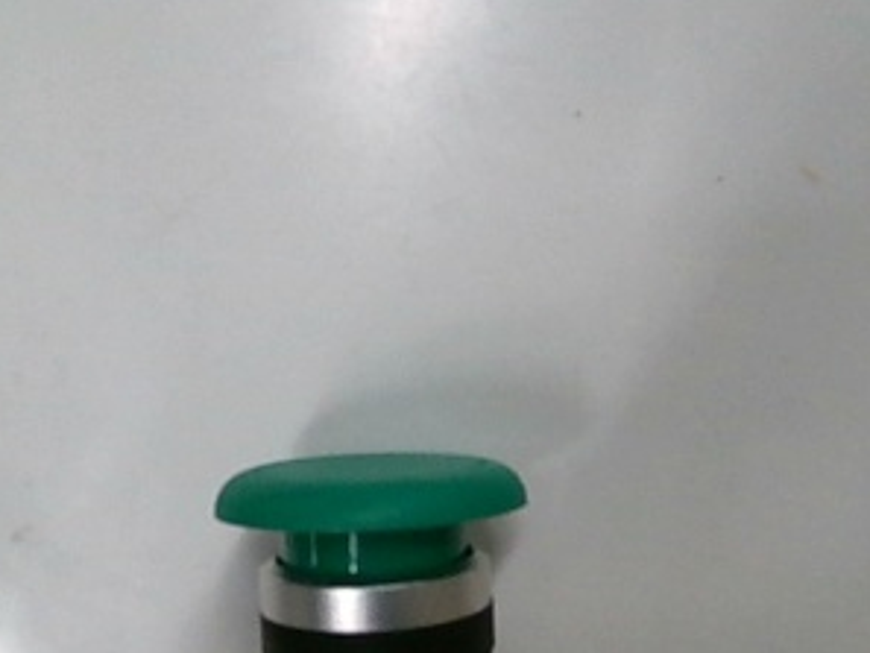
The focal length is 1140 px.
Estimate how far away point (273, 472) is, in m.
0.149
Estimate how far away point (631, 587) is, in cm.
17.9
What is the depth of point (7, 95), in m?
0.172
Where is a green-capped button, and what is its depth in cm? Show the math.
Location: (364, 519)
Endpoints: (221, 519), (481, 519)
Size in pixels = 481 - 221 = 260 px
Real size ≈ 3.2 cm
Depth = focal length · real size / size in pixels = 1140 · 3.2 / 260 = 14.0 cm
